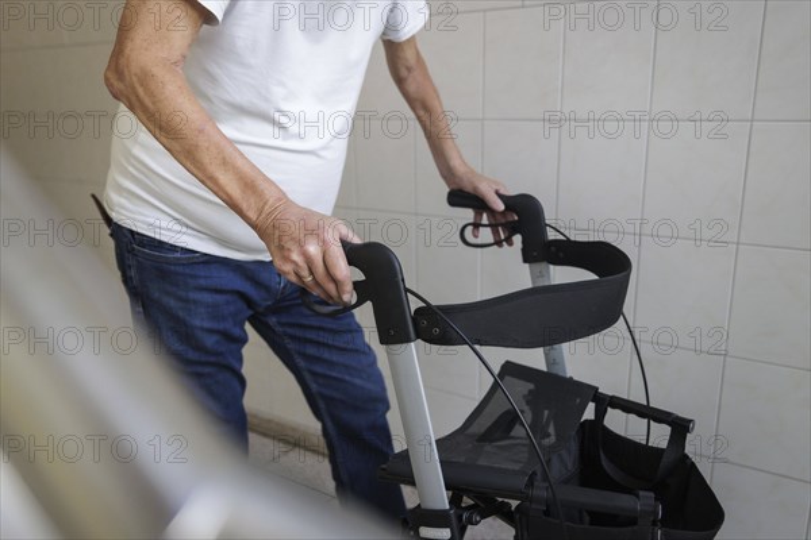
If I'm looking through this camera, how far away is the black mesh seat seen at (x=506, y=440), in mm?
1614 mm
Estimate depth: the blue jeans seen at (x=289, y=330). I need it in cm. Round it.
186 cm
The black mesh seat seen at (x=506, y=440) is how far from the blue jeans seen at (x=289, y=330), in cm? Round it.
46 cm
